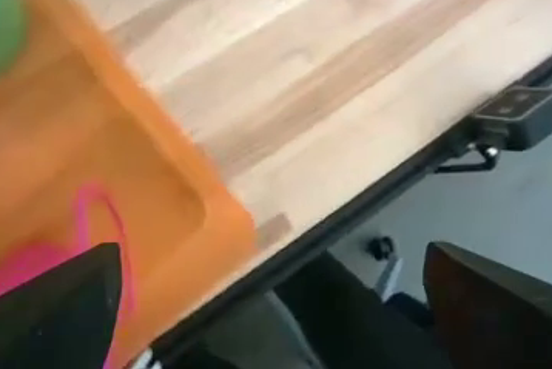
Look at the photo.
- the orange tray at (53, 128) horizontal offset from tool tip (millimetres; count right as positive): -121
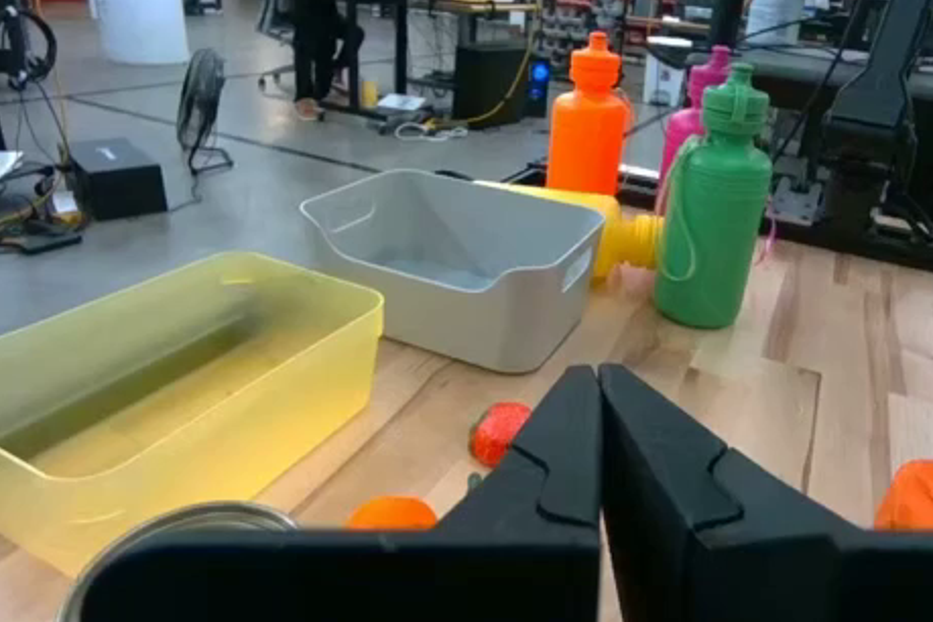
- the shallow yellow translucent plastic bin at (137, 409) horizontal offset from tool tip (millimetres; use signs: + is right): -233
